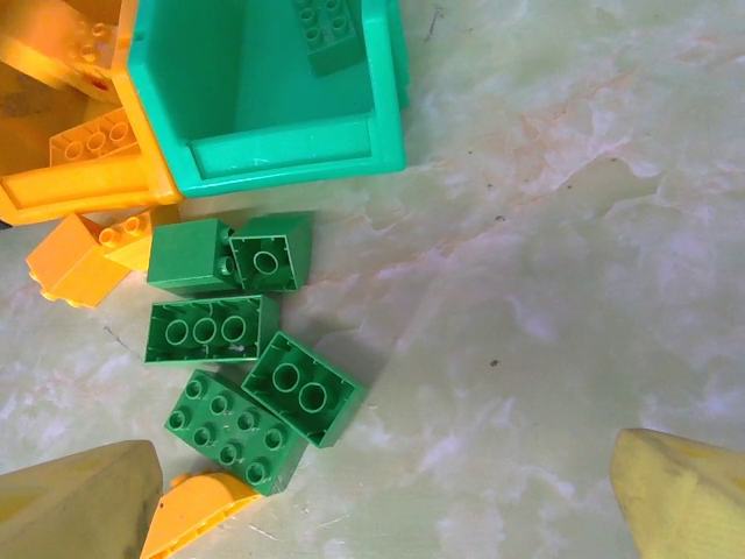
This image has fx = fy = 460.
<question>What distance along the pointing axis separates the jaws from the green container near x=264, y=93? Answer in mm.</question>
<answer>The remaining forward travel before the fingers are even with the green container near x=264, y=93 is 238 mm.</answer>
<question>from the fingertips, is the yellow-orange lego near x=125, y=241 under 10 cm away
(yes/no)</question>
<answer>No.</answer>
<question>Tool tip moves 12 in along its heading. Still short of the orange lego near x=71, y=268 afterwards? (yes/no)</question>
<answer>No.</answer>
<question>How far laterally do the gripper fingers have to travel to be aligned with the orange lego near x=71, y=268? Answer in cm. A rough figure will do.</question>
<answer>The arm's lateral step to align the jaws with the orange lego near x=71, y=268 is 17 cm to the left.</answer>
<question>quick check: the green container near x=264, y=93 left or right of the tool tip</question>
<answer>Relative to my fingers, the green container near x=264, y=93 is on my left.</answer>
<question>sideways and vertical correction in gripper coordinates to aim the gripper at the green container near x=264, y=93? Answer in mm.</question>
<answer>The in-plane displacement from the gripper axis to the green container near x=264, y=93 amounts to 72 mm to the left and 60 mm up.</answer>
